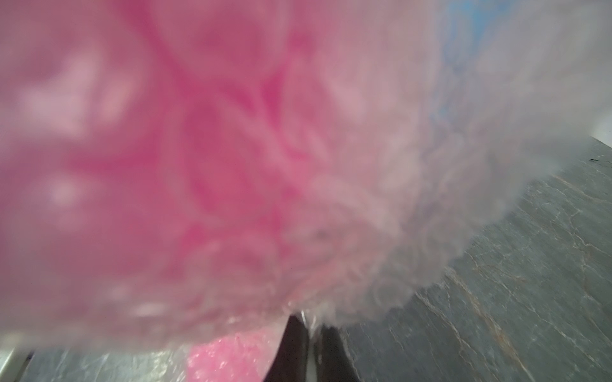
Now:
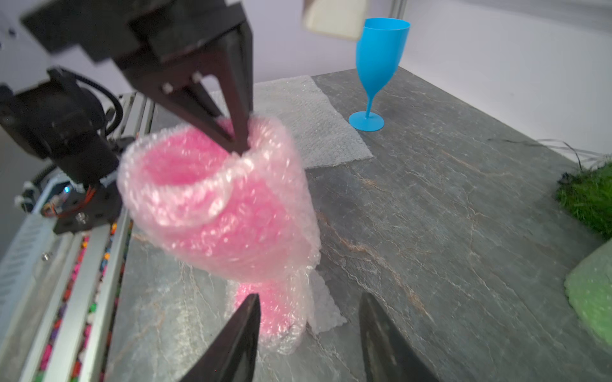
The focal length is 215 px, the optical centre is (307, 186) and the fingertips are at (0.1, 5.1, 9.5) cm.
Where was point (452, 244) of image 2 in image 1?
[554, 276]
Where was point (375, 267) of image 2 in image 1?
[441, 278]
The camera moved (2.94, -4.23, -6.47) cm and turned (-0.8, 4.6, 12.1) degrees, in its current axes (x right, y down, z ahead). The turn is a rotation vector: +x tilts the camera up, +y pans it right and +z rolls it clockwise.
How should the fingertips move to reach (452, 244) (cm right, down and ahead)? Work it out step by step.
Same point in image 1: (554, 276)
Lens distortion: small
Without the rotation = (554, 276) rotated by (0.8, -4.6, -12.1) degrees = (528, 218)
Disparity in x = 528 − 452 = 76 px
Pixels from centre = 528 − 307 = 221 px
Depth = (focal length × move right − pixels from centre × move ahead) / disparity = (215 × 2.94 − 221 × (-6.47)) / 76 = (632.1 − (-1429.87)) / 76 = 2061.97 / 76 = 27.1 cm
Right of the camera ≈ 18.2 cm
Down from the camera ≈ 6.9 cm
Offset = (right, down, depth) − fingertips = (18.2, 6.9, 27.1) − (0.1, 5.1, 9.5) = (18.1, 1.8, 17.6) cm
Would closing now pinch that exact spot? no
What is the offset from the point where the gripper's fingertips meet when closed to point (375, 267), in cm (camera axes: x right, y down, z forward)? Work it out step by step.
Same point in image 1: (441, 278)
Lens distortion: small
Without the rotation = (441, 278) rotated by (0.8, -4.6, -12.1) degrees = (432, 243)
Disparity in x = 432 − 375 = 57 px
Pixels from centre = 432 − 307 = 125 px
Depth = (focal length × move right − pixels from centre × move ahead) / disparity = (215 × 2.94 − 125 × (-6.47)) / 57 = (632.1 − (-808.75)) / 57 = 1440.85 / 57 = 25.3 cm
Right of the camera ≈ 7.9 cm
Down from the camera ≈ 8.9 cm
Offset = (right, down, depth) − fingertips = (7.9, 8.9, 25.3) − (0.1, 5.1, 9.5) = (7.8, 3.8, 15.8) cm
Would closing now pinch that exact spot? no
